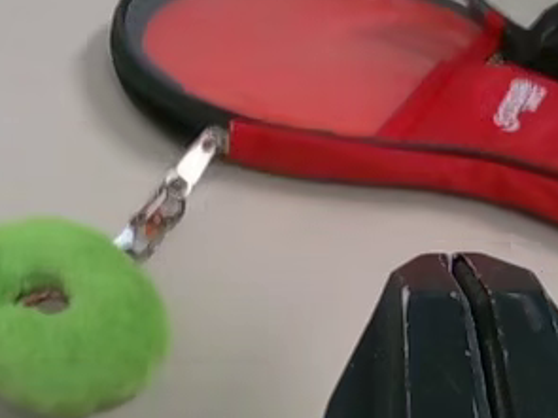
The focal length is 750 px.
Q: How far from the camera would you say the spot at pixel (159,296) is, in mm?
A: Roughly 249mm.
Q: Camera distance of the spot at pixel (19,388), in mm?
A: Roughly 198mm.
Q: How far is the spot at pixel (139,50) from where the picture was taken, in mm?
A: Roughly 333mm.
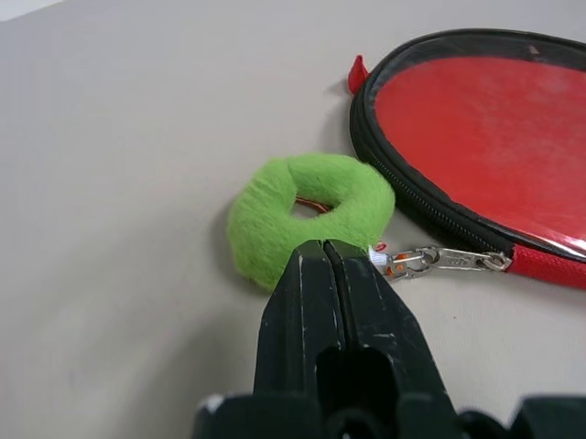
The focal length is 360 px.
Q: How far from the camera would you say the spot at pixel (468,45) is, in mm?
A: Roughly 232mm.
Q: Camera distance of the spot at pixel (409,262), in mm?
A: Roughly 138mm.
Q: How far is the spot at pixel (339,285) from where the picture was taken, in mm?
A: Roughly 70mm.
